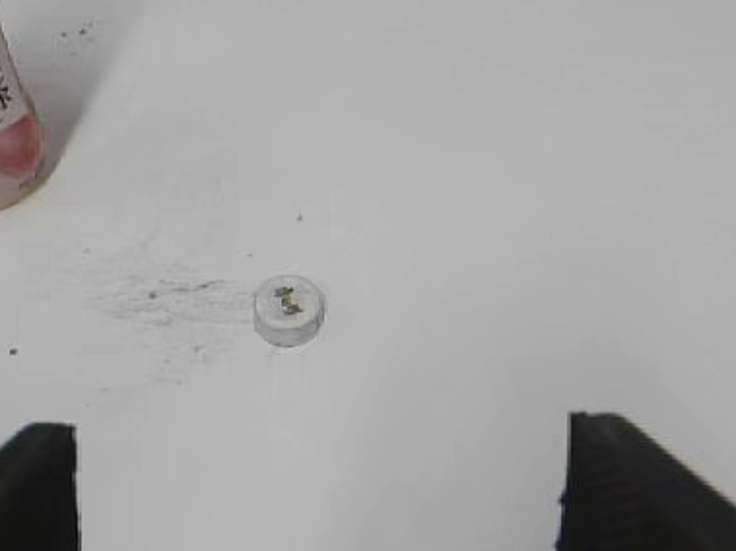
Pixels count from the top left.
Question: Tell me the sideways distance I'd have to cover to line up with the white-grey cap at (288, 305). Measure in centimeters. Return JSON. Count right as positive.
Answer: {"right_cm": -1}

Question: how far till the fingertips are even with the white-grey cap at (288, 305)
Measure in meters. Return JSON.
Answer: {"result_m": 0.25}

